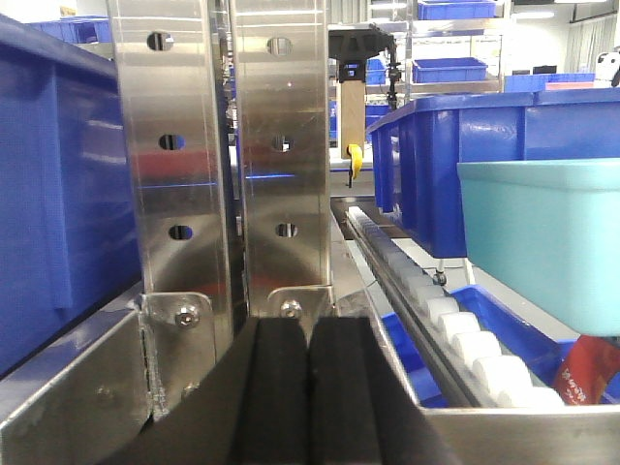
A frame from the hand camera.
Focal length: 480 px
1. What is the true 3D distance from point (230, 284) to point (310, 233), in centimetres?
5 cm or so.
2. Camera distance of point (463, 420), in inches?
Around 8 in.
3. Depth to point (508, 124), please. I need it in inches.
Its depth is about 19 in.
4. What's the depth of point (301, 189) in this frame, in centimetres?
The depth is 26 cm.
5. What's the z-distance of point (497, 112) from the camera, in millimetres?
About 474 mm.
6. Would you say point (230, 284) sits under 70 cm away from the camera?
Yes.
